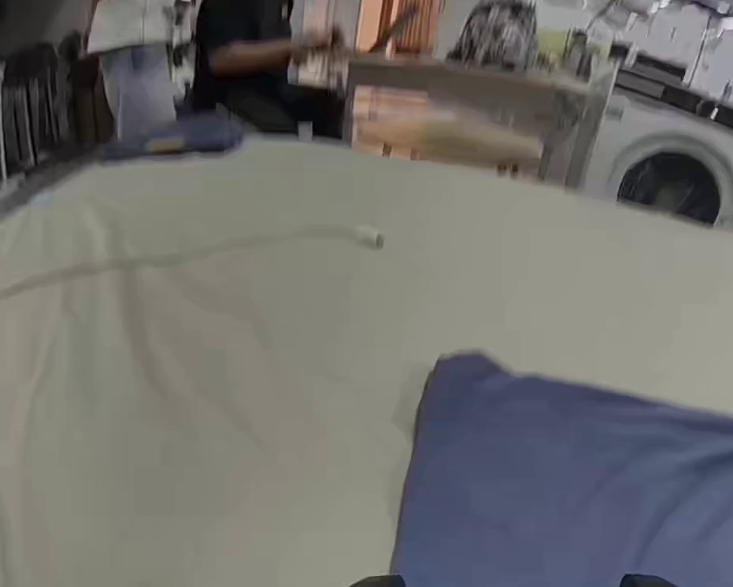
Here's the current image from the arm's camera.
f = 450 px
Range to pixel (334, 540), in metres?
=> 0.229 metres
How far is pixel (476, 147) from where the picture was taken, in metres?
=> 1.572 metres
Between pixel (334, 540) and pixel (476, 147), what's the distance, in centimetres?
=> 155.6 centimetres
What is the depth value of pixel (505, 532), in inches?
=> 9.0 inches
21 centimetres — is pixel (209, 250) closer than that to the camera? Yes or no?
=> No
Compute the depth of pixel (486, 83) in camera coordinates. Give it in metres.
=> 1.332 metres
